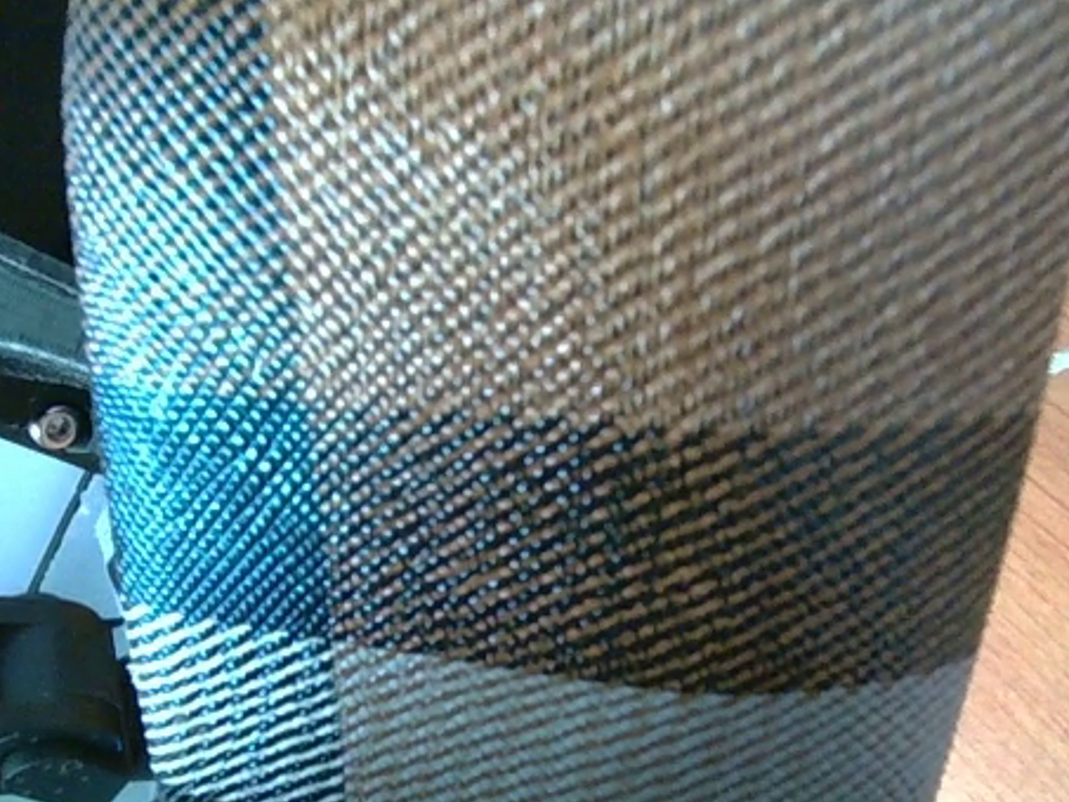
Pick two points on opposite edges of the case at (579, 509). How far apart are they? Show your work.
Real size ≈ 6.0 cm
Endpoints: (112, 509), (1013, 509)
Size in pixels = 1013 − 112 = 901 px
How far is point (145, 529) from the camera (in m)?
0.063
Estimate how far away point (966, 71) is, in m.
0.048
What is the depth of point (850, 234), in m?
0.049
